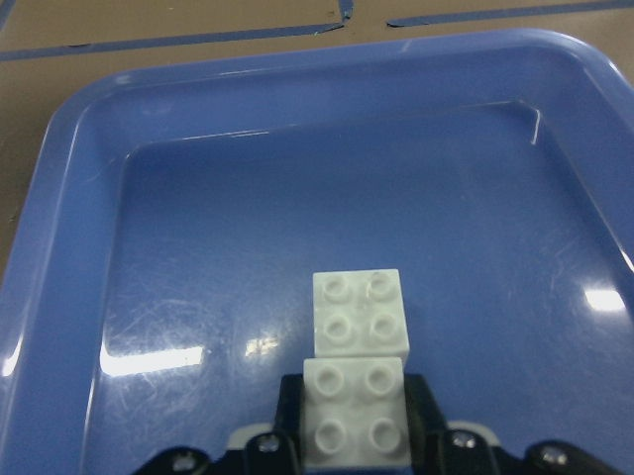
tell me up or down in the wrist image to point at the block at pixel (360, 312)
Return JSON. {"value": "up"}
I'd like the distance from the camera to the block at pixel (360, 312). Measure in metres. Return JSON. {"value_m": 0.163}
